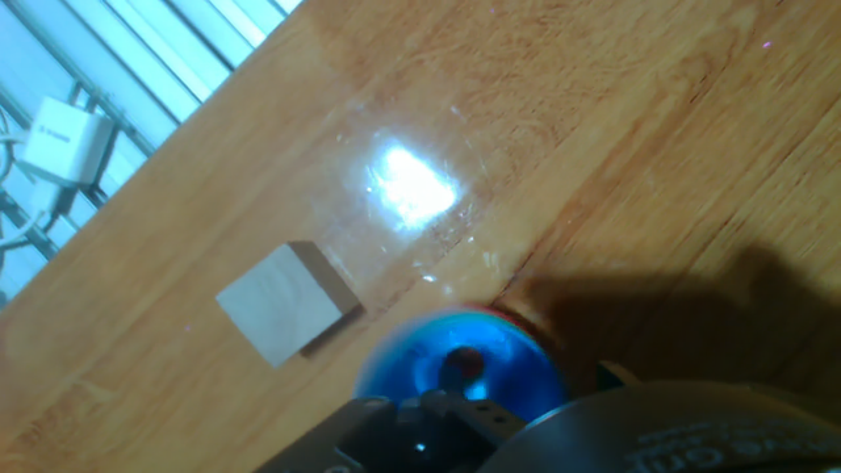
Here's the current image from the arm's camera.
**Question:** Width of the pale wooden cube please.
**Answer:** I'd say 2.4 inches.

**Question:** how far away is the pale wooden cube from the camera in this shot
**Answer:** The camera is 12.0 inches from the pale wooden cube.

